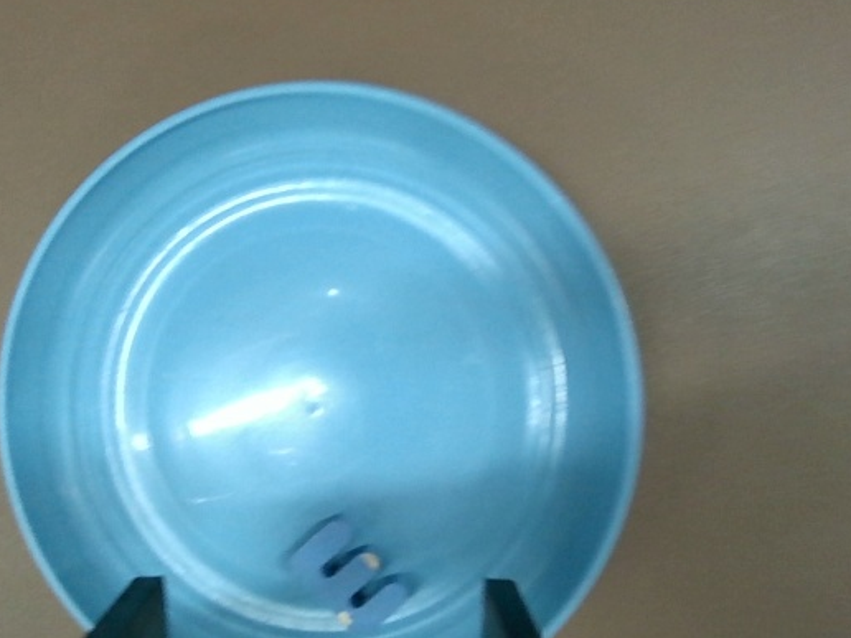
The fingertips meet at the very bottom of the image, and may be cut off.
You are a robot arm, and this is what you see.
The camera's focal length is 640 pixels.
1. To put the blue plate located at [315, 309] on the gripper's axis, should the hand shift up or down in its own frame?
Up
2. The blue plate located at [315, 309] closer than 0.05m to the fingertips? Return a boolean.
False
